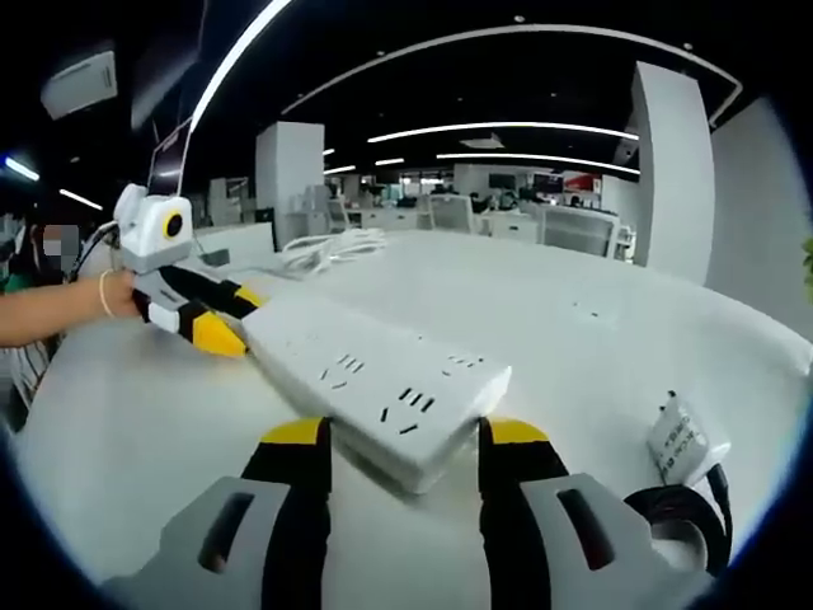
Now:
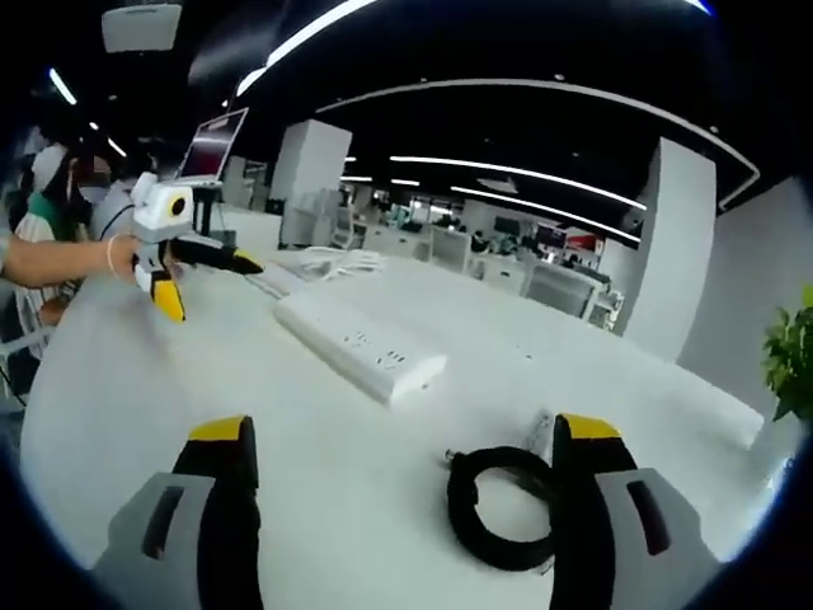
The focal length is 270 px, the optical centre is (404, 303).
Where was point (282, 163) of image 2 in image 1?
[261, 172]
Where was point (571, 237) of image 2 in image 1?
[567, 180]
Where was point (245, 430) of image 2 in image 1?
on the gripper
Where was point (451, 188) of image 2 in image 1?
[437, 157]
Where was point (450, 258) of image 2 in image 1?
[453, 224]
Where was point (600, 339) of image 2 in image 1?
[643, 278]
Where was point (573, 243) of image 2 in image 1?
[571, 186]
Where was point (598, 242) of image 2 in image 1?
[596, 180]
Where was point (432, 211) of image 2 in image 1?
[423, 184]
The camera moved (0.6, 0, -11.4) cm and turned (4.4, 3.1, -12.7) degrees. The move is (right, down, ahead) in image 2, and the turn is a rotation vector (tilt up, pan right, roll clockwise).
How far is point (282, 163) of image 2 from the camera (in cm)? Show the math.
Match in image 1: (261, 172)
Lens distortion: too large to triangulate
Estimated depth ≈ 414.1 cm
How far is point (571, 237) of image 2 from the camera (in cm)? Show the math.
Match in image 1: (567, 180)
Lens distortion: too large to triangulate
Estimated depth ≈ 420.7 cm
